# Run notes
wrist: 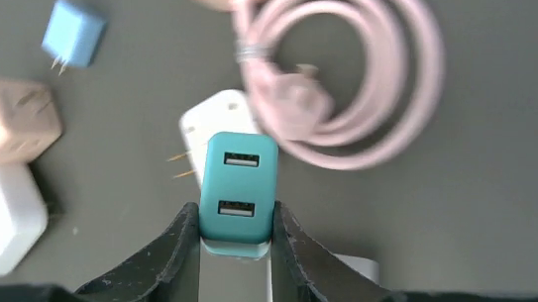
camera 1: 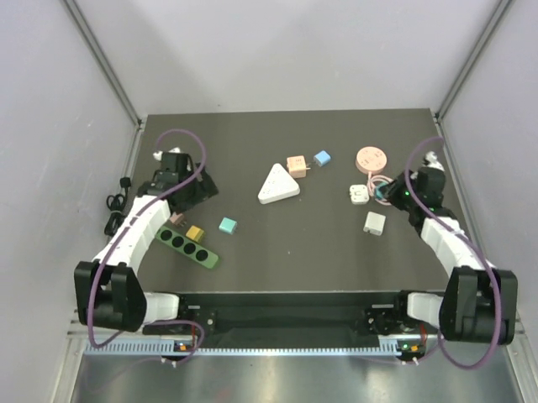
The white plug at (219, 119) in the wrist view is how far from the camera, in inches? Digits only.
10.0

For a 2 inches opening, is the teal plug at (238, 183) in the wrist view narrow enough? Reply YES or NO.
YES

